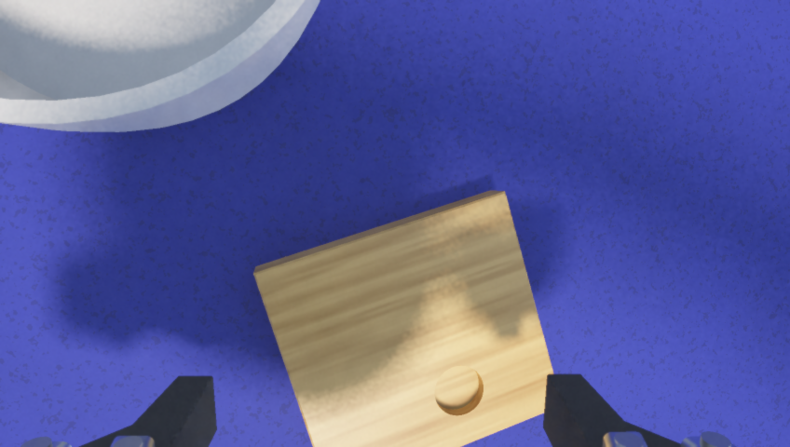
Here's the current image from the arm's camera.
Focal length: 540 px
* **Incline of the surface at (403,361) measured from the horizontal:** 0 deg
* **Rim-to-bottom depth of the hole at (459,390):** 0.4cm
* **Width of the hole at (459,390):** 1.4cm
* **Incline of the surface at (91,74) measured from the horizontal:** 0 deg
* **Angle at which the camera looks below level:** 78 deg
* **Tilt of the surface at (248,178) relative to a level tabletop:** 0 deg
